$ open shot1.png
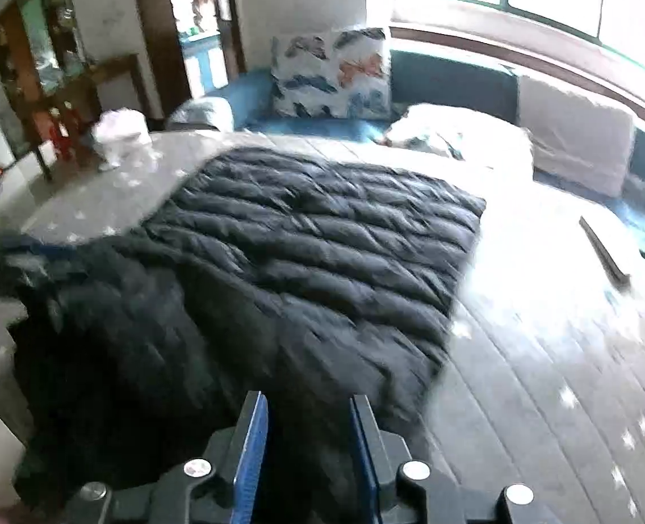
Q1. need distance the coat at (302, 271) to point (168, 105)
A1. Roughly 2.88 meters

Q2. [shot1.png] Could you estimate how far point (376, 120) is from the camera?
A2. Roughly 1.74 meters

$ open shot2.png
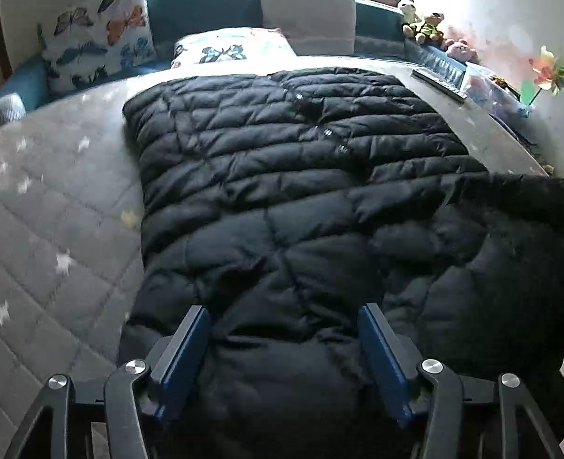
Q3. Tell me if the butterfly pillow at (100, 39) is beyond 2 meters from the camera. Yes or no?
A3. No

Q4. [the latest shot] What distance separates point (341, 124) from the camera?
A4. Roughly 0.36 meters

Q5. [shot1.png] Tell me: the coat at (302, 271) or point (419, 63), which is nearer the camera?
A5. The coat at (302, 271)

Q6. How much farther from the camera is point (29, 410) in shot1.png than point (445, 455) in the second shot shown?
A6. 0.23 meters

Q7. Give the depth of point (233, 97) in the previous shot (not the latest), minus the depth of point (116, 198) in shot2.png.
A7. 1.29 meters

